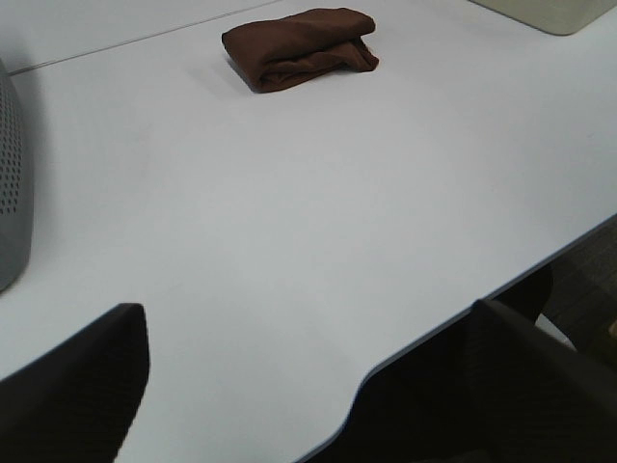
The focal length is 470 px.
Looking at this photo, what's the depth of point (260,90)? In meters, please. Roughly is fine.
0.60
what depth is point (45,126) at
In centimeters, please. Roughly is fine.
55
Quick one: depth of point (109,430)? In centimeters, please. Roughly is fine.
10
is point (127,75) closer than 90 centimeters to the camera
yes
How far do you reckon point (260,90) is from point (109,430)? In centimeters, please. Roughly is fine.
54
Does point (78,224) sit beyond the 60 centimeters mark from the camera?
no
